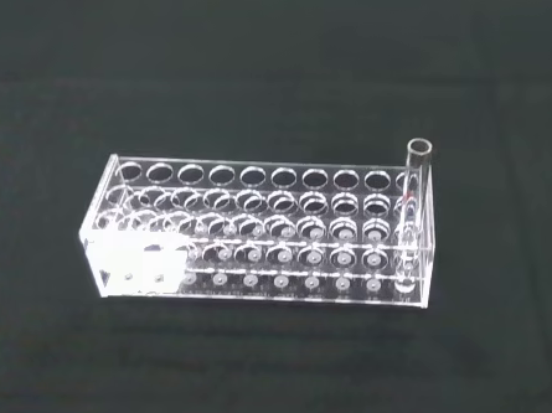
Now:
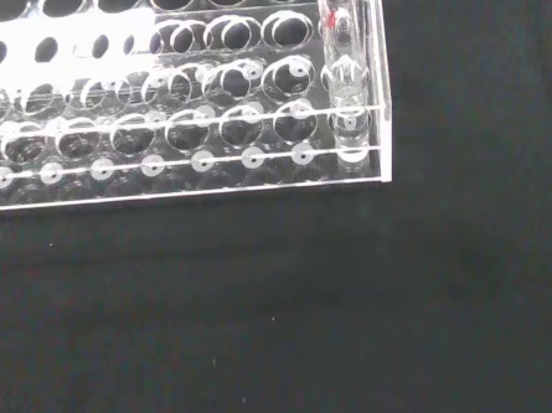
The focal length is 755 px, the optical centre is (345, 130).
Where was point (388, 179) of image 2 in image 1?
[425, 305]
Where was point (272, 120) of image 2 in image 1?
[358, 258]
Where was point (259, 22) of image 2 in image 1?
[360, 200]
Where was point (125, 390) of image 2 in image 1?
[256, 409]
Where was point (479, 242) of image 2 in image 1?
[480, 348]
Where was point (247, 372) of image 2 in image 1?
[332, 407]
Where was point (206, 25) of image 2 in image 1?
[330, 198]
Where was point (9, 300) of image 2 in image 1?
[187, 350]
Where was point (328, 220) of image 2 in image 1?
[386, 325]
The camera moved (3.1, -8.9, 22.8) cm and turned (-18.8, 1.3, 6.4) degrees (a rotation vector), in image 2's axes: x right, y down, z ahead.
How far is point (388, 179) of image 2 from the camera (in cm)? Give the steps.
Match in image 1: (425, 305)
Lens distortion: small
Corrected for the turn = (425, 305) rotated by (18.8, -1.3, -6.4) degrees = (411, 46)
Shift in y = 46 − 179 = -133 px
Pixels from centre = 46 − 130 = -84 px
Depth = (focal length × move down − pixels from centre × move ahead) / shift = (755 × (-8.9) − (-84) × 22.8) / (-133) = (-6719.5 − (-1915.2)) / (-133) = -4804.3 / (-133) = 36.1 cm
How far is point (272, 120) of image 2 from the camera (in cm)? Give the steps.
Match in image 1: (358, 258)
Lens distortion: small
Corrected for the turn = (358, 258) rotated by (18.8, -1.3, -6.4) degrees = (341, 7)
Shift in y = 7 − 120 = -113 px
Pixels from centre = 7 − 130 = -123 px
Depth = (focal length × move down − pixels from centre × move ahead) / shift = (755 × (-8.9) − (-123) × 22.8) / (-113) = (-6719.5 − (-2804.4)) / (-113) = -3915.1 / (-113) = 34.6 cm
